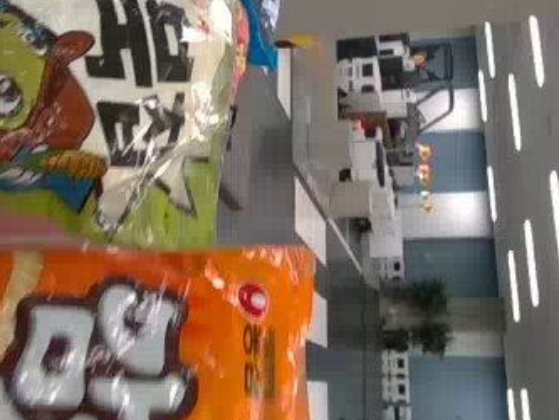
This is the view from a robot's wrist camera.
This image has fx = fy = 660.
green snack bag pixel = column 36, row 98
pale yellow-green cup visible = No
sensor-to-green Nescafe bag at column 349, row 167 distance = Not visible
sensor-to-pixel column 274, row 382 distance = 0.242 meters
